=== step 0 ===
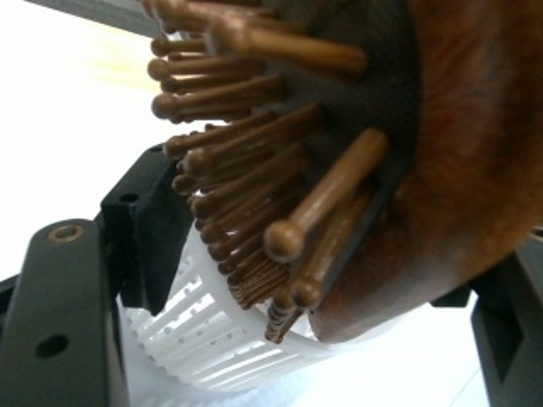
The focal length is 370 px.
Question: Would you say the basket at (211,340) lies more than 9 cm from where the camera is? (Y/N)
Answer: Y

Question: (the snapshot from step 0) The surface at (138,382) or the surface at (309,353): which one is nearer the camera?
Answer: the surface at (309,353)

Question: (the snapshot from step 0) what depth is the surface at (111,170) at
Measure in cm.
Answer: 21.7 cm

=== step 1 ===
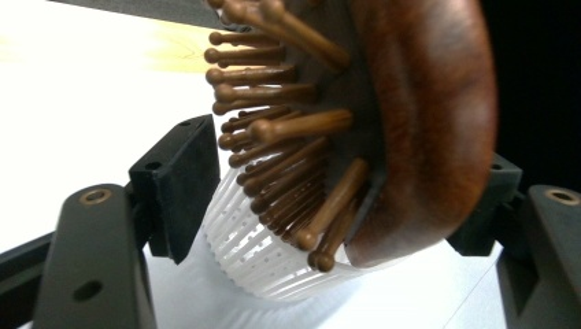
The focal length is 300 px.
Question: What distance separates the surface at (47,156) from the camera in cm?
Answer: 17.5 cm

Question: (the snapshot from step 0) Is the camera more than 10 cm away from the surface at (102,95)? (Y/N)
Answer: Y

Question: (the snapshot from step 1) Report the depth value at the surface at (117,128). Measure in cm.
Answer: 20.8 cm

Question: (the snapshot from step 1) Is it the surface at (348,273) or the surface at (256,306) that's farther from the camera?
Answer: the surface at (256,306)

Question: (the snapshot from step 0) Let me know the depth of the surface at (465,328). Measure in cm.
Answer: 38.2 cm

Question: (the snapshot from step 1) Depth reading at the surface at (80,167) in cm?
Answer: 18.1 cm

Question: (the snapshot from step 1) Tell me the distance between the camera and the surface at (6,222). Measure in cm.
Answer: 14.9 cm

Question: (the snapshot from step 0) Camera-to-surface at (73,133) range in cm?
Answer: 21.4 cm

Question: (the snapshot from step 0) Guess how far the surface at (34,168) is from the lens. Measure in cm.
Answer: 18.7 cm

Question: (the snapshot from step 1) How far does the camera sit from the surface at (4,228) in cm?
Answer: 14.8 cm

